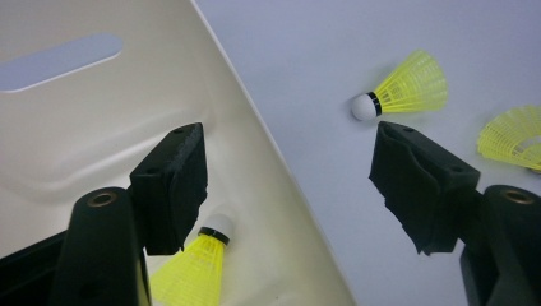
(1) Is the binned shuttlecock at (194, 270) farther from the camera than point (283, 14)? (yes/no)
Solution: no
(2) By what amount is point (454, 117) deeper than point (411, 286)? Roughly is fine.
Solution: 5 centimeters
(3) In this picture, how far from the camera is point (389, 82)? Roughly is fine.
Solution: 27 centimeters
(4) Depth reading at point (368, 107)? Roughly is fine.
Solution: 28 centimeters
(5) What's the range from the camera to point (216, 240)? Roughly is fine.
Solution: 23 centimeters
